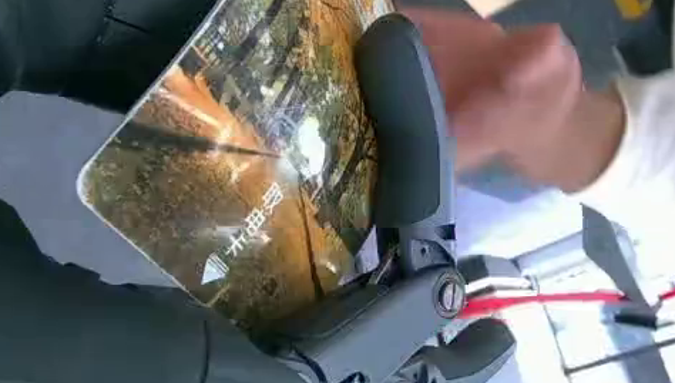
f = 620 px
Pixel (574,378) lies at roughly 15.0 feet from the camera.
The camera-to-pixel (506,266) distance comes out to 17.1 feet.
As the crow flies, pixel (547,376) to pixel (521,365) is 0.7 feet.
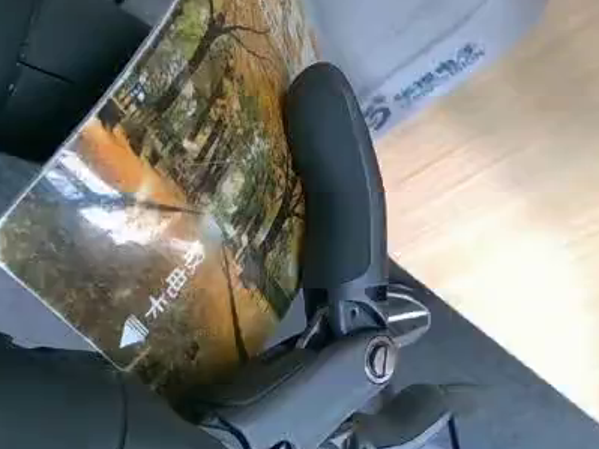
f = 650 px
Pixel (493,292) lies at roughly 1.0 feet from the camera.
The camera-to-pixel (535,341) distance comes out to 1.1 feet.
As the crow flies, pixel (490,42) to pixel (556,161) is 0.3 feet.
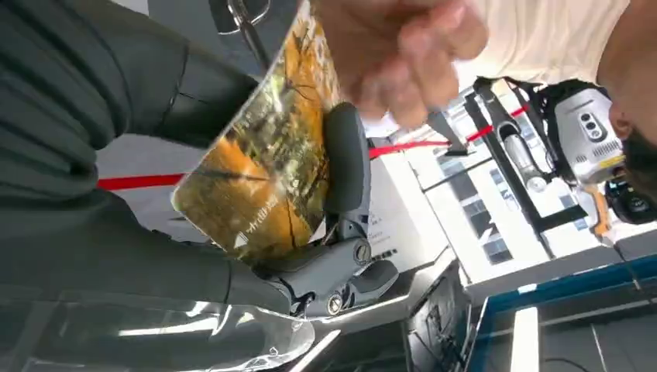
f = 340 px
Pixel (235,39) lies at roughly 6.1 feet from the camera.
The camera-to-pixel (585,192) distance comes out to 4.7 feet.
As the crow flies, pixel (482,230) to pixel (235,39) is 13.8 feet.
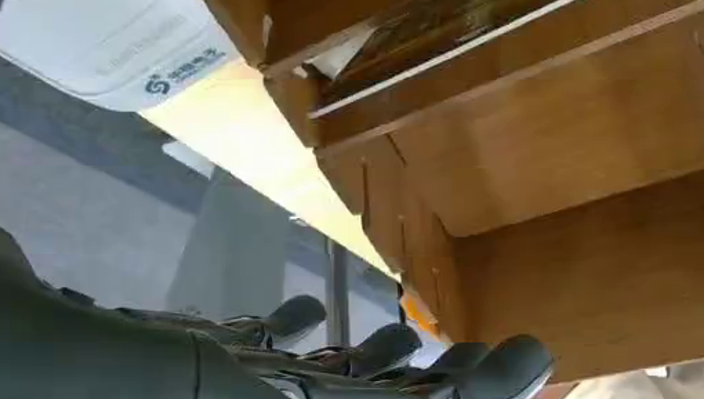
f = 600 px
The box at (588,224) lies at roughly 0.7 feet from the camera.
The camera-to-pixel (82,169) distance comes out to 5.6 feet.
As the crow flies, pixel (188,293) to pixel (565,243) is 4.0 feet.
